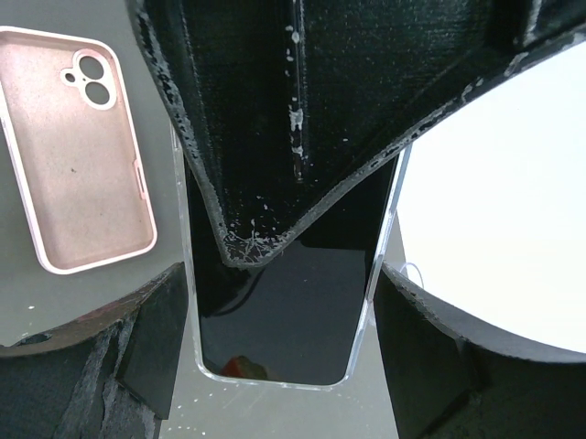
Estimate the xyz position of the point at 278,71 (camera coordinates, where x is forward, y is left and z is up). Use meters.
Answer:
(0.069, 0.003, 0.029)

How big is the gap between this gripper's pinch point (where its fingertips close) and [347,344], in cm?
4.6

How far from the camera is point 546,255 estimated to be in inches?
20.42

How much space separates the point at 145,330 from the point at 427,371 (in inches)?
2.92

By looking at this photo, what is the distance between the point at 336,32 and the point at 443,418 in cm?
8.5

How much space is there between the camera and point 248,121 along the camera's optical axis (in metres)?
0.076

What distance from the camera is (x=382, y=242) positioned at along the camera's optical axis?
13.1 cm

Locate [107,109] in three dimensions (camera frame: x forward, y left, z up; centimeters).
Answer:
(25.4, 13.2, 8.1)

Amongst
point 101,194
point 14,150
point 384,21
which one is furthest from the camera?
point 101,194

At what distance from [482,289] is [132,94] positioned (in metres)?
0.577

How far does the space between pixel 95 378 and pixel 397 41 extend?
0.289 ft

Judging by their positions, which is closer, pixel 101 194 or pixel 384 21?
pixel 384 21

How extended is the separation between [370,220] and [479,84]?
0.221ft

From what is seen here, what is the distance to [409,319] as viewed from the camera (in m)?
0.103

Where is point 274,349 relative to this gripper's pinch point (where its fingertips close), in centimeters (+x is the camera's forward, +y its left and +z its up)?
(1.5, 0.5, -3.8)

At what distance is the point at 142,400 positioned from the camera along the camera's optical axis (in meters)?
0.094

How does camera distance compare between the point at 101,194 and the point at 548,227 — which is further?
the point at 548,227

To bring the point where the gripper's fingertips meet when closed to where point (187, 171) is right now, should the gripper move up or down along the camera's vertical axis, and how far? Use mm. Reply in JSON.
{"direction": "up", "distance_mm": 37}

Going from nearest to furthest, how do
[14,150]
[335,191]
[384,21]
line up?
[384,21]
[335,191]
[14,150]

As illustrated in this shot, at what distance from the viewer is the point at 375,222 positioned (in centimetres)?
12.6

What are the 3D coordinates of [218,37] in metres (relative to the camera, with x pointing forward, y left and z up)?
(0.066, 0.014, 0.034)

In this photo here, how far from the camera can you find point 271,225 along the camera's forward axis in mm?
93

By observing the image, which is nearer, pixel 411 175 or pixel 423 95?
pixel 423 95

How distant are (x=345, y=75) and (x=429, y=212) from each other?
57.7 cm

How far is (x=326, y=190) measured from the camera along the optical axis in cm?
8.7

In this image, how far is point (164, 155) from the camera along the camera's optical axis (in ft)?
0.952

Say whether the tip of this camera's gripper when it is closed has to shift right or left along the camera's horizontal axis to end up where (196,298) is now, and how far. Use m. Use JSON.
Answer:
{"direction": "left", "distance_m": 0.036}
